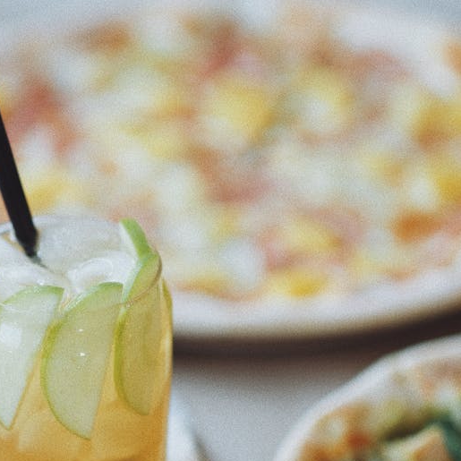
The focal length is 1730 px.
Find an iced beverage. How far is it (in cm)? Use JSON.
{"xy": [57, 425], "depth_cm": 55.5}
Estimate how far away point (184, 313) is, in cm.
73.9
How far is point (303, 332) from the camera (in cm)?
74.2
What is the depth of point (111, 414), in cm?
55.9
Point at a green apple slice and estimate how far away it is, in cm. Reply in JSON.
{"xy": [138, 337], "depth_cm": 55.5}
